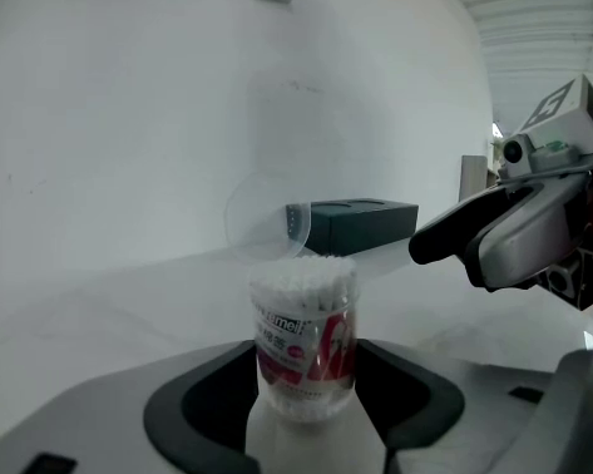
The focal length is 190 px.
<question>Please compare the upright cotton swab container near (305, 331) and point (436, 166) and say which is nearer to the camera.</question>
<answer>The upright cotton swab container near (305, 331)</answer>
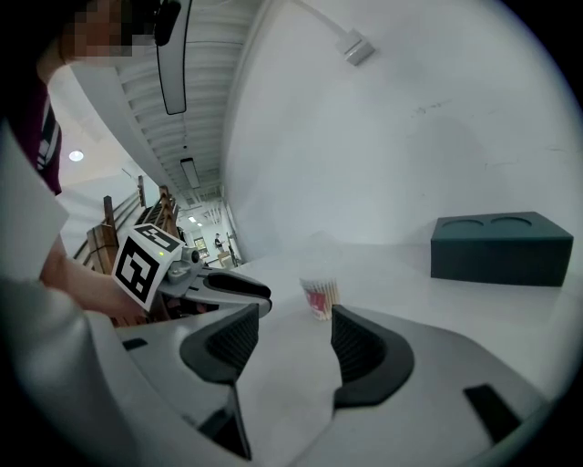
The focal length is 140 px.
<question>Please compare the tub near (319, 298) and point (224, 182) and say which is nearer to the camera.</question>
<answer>The tub near (319, 298)</answer>
